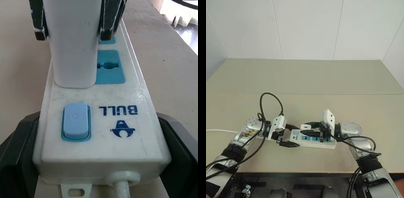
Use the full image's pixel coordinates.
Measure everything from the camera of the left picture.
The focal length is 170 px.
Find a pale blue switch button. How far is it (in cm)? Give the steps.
Location: (76, 123)
Endpoints: (63, 121), (88, 121)
Size in pixels = 88 - 63 = 25 px
Physical size: about 1.1 cm
Depth = focal length * physical size / size in pixels = 170 * 1.1 / 25 = 7.5 cm
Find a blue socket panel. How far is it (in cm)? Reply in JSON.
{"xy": [111, 67], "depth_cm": 10.9}
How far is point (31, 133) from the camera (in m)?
0.074
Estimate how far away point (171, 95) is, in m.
0.137
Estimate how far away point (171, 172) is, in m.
0.068
